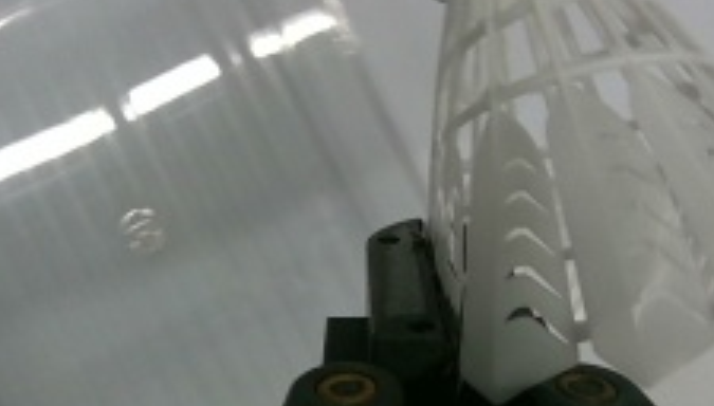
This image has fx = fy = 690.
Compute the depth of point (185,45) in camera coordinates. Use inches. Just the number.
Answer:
9.8
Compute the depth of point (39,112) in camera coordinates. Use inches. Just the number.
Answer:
9.4
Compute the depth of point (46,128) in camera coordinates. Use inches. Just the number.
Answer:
9.4
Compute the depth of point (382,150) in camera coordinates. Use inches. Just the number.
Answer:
10.0
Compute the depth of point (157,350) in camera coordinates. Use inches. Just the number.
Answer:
9.2
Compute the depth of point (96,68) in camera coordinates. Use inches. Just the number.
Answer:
9.6
